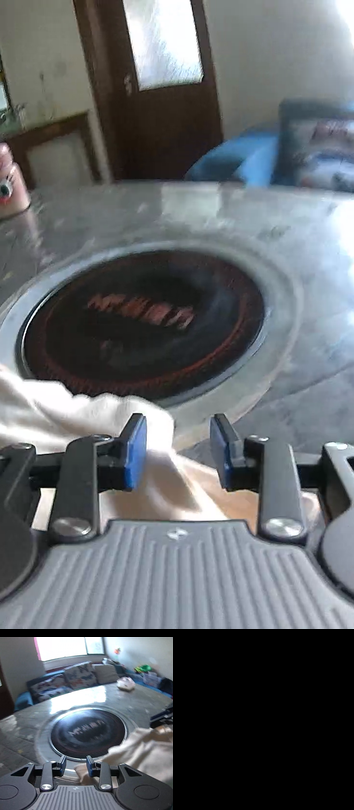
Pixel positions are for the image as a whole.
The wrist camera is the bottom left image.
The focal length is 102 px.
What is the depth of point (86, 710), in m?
0.376
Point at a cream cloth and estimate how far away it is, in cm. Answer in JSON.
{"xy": [143, 753], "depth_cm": 16.4}
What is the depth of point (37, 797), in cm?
4.6
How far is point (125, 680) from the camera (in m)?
0.488
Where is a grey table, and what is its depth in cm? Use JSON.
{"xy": [11, 735], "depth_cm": 33.0}
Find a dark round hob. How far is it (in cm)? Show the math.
Location: (87, 731)
Opposite edges: (50, 738), (125, 729)
Span in the image = sqrt((125 - 50)**2 + (738 - 729)**2) = 76 px
Actual span ~ 21.6 cm
Depth = focal length * actual span / span in the image = 102 * 21.6 / 76 = 29.0 cm
